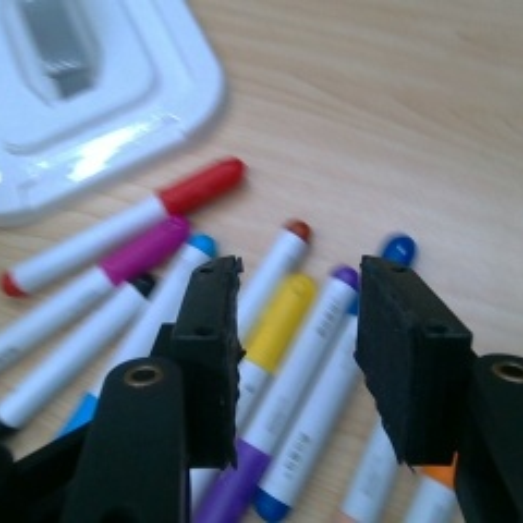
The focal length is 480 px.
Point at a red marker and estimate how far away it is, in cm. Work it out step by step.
Position in the image: (203, 186)
Edge pixels: (2, 289), (242, 165)
Apparent size = √((242 - 2)² + (289 - 165)²) = 270 px
True size ≈ 13.5 cm
Depth = focal length × true size / apparent size = 480 × 13.5 / 270 = 24.0 cm
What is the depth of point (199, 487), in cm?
19.1
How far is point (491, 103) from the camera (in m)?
0.259
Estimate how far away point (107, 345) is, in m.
0.226
